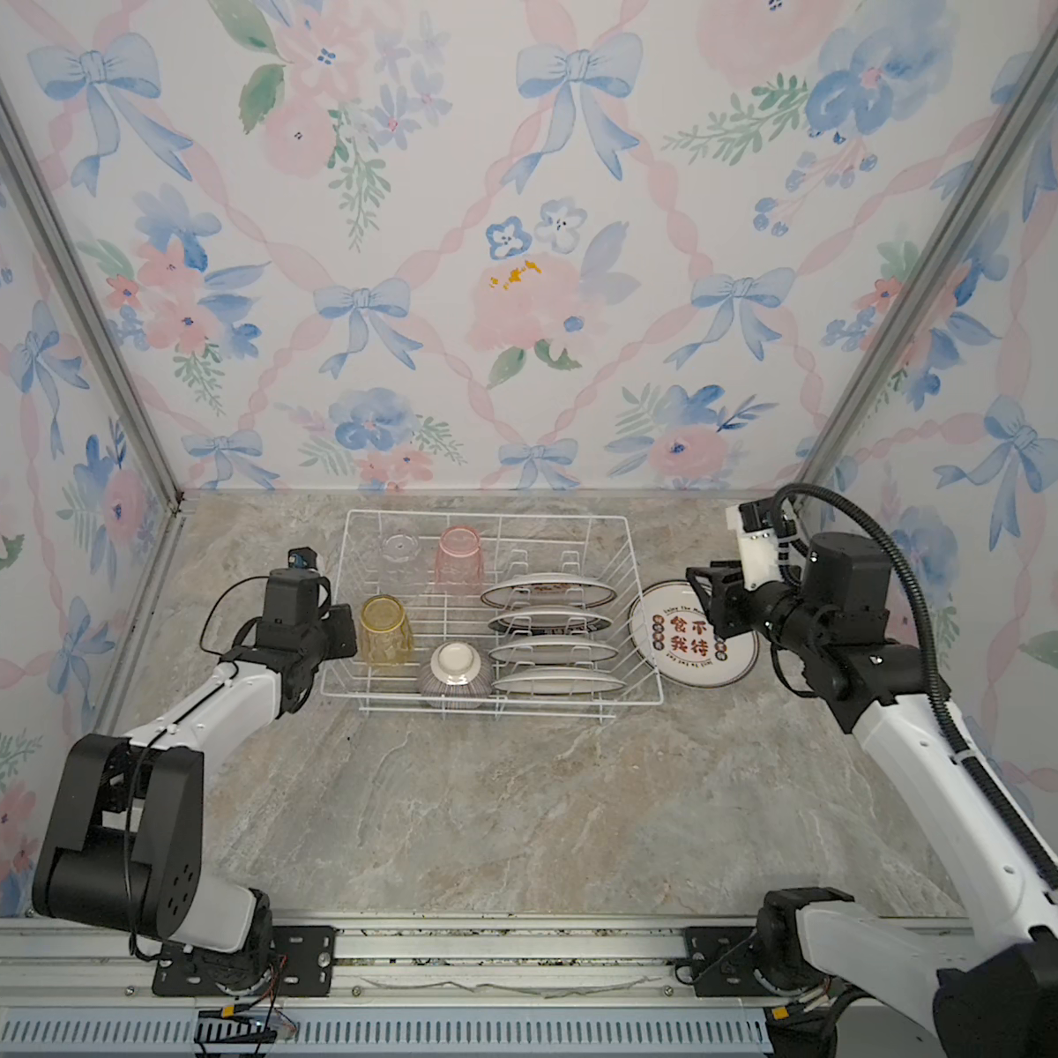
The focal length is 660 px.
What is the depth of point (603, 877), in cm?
81.7
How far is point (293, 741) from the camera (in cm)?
92.9
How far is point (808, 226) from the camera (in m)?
0.893
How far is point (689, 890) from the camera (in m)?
0.809
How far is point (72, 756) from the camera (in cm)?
46.2
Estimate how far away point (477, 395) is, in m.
1.100
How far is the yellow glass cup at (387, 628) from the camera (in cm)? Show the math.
True size: about 10.5 cm
Edges: (387, 591), (387, 665)
Size in pixels = 665 - 591 = 74 px
Depth = focal length * true size / size in pixels = 660 * 10.5 / 74 = 93.6 cm
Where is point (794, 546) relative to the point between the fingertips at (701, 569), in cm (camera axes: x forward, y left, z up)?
-14.0, -3.9, 2.5
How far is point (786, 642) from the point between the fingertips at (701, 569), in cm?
16.4
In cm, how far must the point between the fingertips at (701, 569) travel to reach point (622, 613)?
20.7
